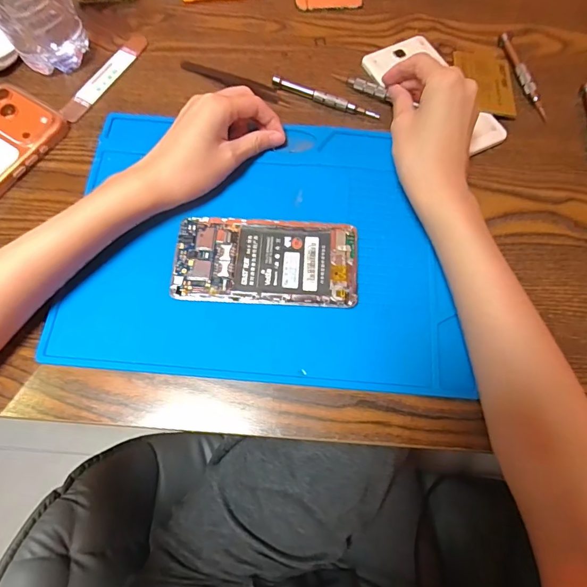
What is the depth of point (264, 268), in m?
0.314
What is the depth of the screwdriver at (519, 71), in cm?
38.8
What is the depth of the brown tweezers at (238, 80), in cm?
38.7
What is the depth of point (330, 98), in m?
0.371
